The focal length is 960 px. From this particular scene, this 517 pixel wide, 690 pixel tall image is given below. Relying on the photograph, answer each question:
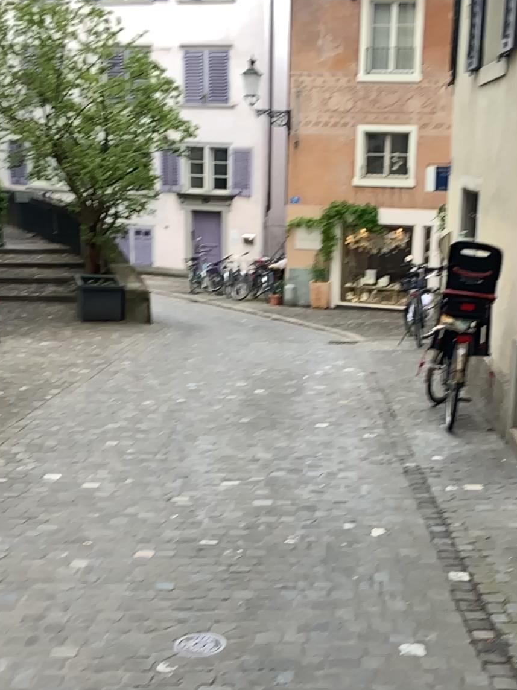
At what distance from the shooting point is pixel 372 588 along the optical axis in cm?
392

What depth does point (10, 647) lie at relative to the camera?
135 inches

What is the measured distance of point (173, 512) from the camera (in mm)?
4965

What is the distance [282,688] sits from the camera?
3.09 meters

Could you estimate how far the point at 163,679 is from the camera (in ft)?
10.4
